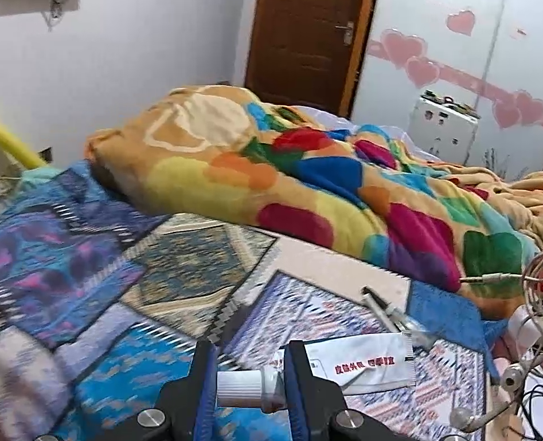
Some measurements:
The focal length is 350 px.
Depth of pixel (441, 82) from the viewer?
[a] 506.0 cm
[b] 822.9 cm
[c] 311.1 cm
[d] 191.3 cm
[d] 191.3 cm
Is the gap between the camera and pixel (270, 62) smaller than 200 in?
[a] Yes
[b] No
[a] Yes
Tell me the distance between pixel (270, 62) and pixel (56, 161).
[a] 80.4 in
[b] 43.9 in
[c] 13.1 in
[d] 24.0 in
[a] 80.4 in
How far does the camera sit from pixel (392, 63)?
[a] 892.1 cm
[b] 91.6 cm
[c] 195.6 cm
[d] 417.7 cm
[c] 195.6 cm
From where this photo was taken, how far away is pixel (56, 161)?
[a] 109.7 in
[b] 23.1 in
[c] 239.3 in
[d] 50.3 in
[d] 50.3 in
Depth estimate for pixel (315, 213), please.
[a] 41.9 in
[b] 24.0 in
[b] 24.0 in
